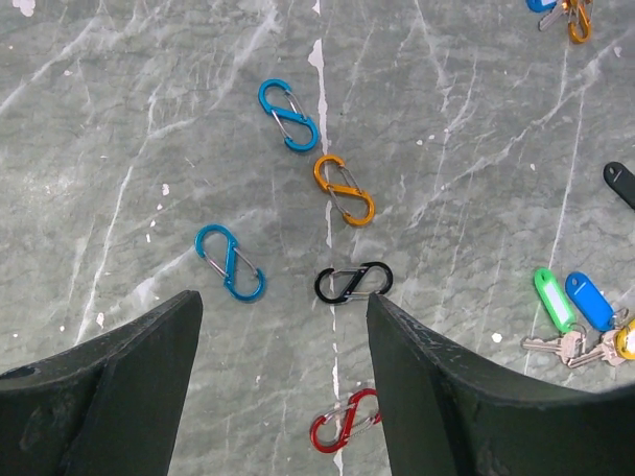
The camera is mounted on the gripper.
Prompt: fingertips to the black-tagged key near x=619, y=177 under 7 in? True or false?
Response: False

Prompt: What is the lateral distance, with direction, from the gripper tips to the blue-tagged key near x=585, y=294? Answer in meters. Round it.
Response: Right by 0.21 m

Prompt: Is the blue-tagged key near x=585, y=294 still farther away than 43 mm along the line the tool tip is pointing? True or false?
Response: True

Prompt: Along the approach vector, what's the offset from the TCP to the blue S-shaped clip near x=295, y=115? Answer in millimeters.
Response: 154 mm

